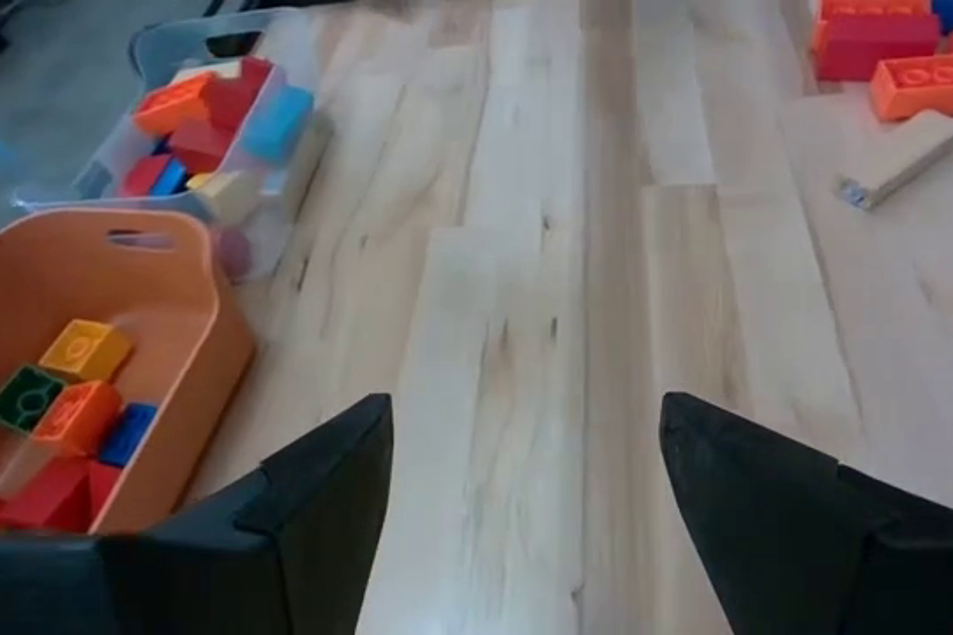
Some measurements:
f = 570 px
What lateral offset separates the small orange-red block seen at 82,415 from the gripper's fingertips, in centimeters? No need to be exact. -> About 20 cm to the left, I think.
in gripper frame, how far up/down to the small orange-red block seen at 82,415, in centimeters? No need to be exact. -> In the gripper's frame, the vertical correction needed to align with the small orange-red block seen at 82,415 is 8 cm down.
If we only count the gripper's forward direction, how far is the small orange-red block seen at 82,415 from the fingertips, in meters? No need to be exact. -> 0.14 m or so.
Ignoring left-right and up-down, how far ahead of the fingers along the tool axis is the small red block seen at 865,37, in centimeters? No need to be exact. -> The small red block seen at 865,37 is 30 cm ahead.
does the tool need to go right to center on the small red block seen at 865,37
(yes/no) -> yes
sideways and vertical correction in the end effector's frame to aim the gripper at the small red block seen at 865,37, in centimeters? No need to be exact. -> To center the small red block seen at 865,37 on the tool axis, the gripper moves 24 cm to the right and 10 cm up.
